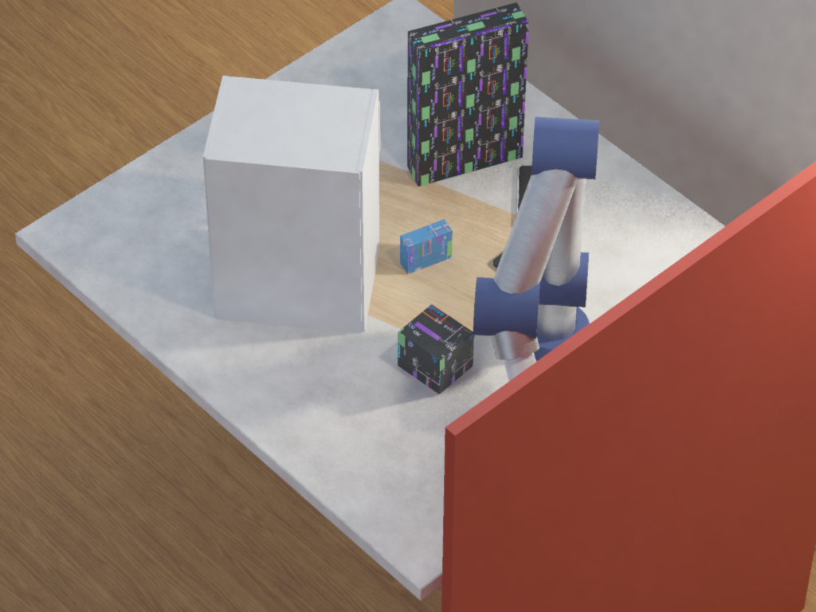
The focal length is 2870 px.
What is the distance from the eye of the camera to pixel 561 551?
434.1 cm

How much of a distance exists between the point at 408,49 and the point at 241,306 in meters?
0.496

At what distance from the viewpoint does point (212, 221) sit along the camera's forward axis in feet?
14.568

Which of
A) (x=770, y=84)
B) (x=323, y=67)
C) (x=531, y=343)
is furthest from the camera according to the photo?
(x=323, y=67)

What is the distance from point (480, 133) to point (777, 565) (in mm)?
934

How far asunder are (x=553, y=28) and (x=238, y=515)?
3.572 ft

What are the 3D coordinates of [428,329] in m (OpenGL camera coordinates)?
(0.032, -0.037, -4.489)

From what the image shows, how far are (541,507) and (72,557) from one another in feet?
4.489

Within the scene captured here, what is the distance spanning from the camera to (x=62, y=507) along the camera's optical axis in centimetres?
537.1

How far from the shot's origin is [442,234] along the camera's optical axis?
464.8 cm

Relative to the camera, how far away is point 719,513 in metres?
4.691

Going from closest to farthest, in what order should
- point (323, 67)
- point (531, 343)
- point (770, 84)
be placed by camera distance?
point (531, 343)
point (770, 84)
point (323, 67)

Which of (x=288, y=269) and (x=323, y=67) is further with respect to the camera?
(x=323, y=67)

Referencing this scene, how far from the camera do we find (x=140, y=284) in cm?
466.1

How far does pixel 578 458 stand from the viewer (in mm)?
4201

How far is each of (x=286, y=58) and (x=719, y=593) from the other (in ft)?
6.006

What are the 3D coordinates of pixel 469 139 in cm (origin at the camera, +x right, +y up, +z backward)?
(10.3, 27.6, -477.3)

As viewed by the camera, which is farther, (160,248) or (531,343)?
(160,248)

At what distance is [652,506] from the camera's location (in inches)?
176.52

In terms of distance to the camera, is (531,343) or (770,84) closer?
(531,343)

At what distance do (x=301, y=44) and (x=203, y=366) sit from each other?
179.9cm

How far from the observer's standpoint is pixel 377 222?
463.1 cm

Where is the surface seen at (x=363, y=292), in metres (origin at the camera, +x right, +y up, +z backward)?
(-0.070, 0.021, -4.525)
